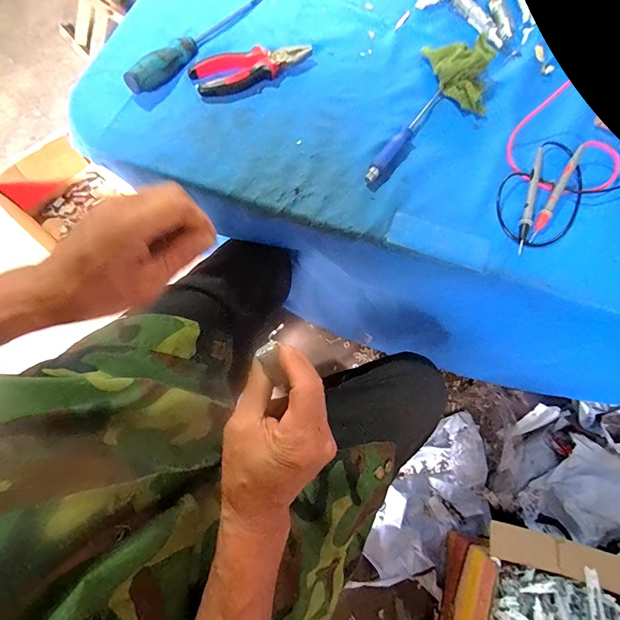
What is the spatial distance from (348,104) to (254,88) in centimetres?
12.5

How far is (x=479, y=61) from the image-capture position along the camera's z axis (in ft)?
1.481

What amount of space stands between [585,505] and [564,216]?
70.7 cm

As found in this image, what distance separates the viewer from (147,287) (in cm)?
26.4

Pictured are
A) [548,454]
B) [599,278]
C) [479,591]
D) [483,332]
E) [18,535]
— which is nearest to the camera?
[18,535]

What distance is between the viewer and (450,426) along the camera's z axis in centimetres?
96.1

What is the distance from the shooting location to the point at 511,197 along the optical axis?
0.434 meters

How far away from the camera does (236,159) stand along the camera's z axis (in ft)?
1.429

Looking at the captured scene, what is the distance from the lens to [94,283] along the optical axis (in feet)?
0.786

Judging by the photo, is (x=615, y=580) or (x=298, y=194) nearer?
(x=298, y=194)

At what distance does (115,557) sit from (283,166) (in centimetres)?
40.1

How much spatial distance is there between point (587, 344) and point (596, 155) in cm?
24.6

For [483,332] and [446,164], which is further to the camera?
[483,332]

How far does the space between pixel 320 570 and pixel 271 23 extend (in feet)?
2.371

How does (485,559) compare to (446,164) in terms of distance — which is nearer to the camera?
(446,164)

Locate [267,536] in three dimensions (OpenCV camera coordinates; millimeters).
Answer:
(-33, 173, 274)

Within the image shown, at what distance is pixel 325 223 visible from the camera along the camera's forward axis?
414mm

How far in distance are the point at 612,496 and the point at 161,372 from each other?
36.94 inches

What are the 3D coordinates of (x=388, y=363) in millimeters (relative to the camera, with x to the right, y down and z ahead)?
(118, 81, 535)

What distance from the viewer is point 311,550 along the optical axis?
1.260 feet

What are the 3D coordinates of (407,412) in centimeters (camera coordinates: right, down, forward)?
(13.2, 13.8, 48.3)

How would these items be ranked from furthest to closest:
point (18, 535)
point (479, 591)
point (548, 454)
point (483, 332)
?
1. point (548, 454)
2. point (479, 591)
3. point (483, 332)
4. point (18, 535)

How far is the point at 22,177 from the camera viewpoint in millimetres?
979
